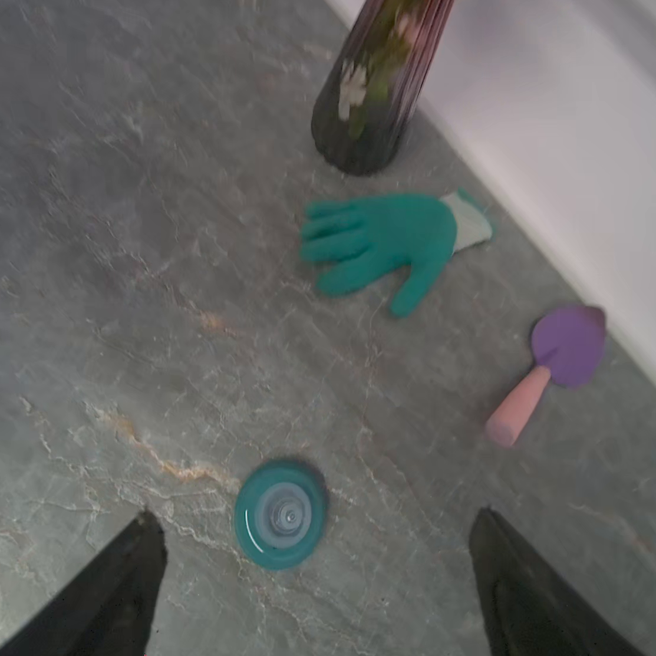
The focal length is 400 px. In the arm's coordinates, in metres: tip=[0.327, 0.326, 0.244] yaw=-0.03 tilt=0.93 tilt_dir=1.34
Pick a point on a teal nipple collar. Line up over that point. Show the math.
Teal nipple collar: at (281, 516)
Spot straight below the gripper: (242, 522)
Offset right in the picture: about 0.026 m
Offset up in the picture: about 0.005 m
Picture right, in the arm's axes = (cos(yaw), sin(yaw)) = (cos(-0.03), sin(-0.03)) = (1.000, -0.030)
Picture up, in the arm's axes = (-sin(yaw), cos(yaw)) = (0.030, 1.000)
Move = offset right * picture right + offset up * picture up = 0.026 * (1.000, -0.030) + 0.005 * (0.030, 1.000) = (0.026, 0.004) m
Goal = tip + move = (0.327, 0.326) + (0.026, 0.004) = (0.353, 0.330) m
Distance to move = sqrt(0.026^2 + 0.004^2) = 0.026 m
Lined up before the move (within 0.02 m)? 0.026 >= 0.02, so no
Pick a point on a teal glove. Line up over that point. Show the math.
Teal glove: at (383, 247)
Spot straight below the gripper: (242, 522)
Offset right in the picture: about 0.118 m
Offset up in the picture: about 0.228 m
Picture right, in the arm's axes = (cos(yaw), sin(yaw)) = (cos(-0.03), sin(-0.03)) = (1.000, -0.030)
Picture up, in the arm's axes = (-sin(yaw), cos(yaw)) = (0.030, 1.000)
Move = offset right * picture right + offset up * picture up = 0.118 * (1.000, -0.030) + 0.228 * (0.030, 1.000) = (0.125, 0.224) m
Goal = tip + move = (0.327, 0.326) + (0.125, 0.224) = (0.452, 0.550) m
Distance to move = sqrt(0.125^2 + 0.224^2) = 0.257 m
Lined up before the move (within 0.02 m)? 0.257 >= 0.02, so no
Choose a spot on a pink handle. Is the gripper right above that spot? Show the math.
Pink handle: at (520, 406)
Spot straight below the gripper: (242, 522)
Offset right in the picture: about 0.234 m
Offset up in the picture: about 0.086 m
Picture right, in the arm's axes = (cos(yaw), sin(yaw)) = (cos(-0.03), sin(-0.03)) = (1.000, -0.030)
Picture up, in the arm's axes = (-sin(yaw), cos(yaw)) = (0.030, 1.000)
Move = offset right * picture right + offset up * picture up = 0.234 * (1.000, -0.030) + 0.086 * (0.030, 1.000) = (0.237, 0.079) m
Goal = tip + move = (0.327, 0.326) + (0.237, 0.079) = (0.564, 0.405) m
Distance to move = sqrt(0.237^2 + 0.079^2) = 0.250 m
Lined up (within 0.02 m)? 0.250 >= 0.02, so no
